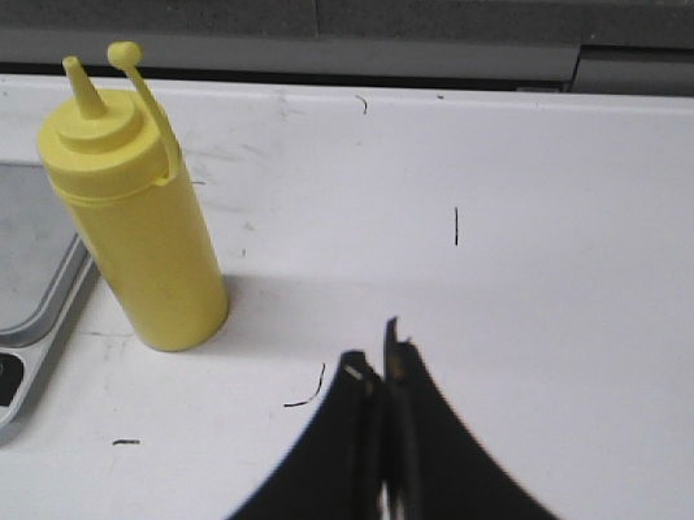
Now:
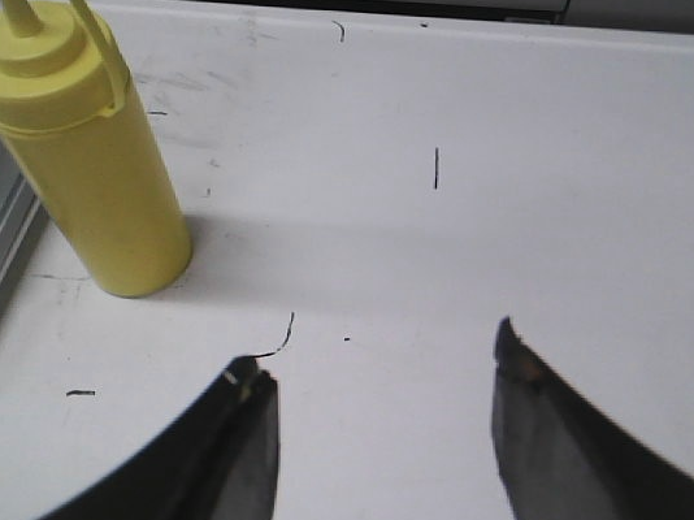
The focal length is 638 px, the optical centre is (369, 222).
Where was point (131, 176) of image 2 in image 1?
[178, 237]
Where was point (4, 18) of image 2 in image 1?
[75, 104]
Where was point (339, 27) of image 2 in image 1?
[362, 101]
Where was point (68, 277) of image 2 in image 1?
[114, 334]
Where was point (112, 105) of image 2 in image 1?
[166, 176]
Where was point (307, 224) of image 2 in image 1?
[335, 281]
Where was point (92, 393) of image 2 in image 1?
[137, 442]
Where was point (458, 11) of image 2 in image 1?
[471, 83]
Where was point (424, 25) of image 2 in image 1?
[440, 97]
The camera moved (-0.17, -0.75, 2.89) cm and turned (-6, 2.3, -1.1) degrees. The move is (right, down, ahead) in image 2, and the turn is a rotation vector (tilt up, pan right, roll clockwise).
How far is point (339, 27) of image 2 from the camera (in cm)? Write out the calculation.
Match in image 1: (362, 101)
Lens distortion: small
With the camera's turn undone = (362, 101) rotated by (6, -2.3, 1.1) degrees = (339, 30)
Parallax in y = 30 − 27 = 3 px, too small to triangulate
Depth ≈ 53.1 cm
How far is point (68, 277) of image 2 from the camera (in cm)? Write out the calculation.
Match in image 1: (114, 334)
Lens distortion: small
With the camera's turn undone = (114, 334) rotated by (6, -2.3, 1.1) degrees = (86, 262)
Parallax in x = 86 − 68 = 18 px
Pixels from centre = 86 − 369 = -283 px
Depth = (focal length × move right − pixels from centre × move ahead) ÷ parallax = (638 × (-0.17) − (-283) × 2.89) ÷ 18 = (-108.46 − (-817.87)) ÷ 18 = 709.41 ÷ 18 = 39.4 cm
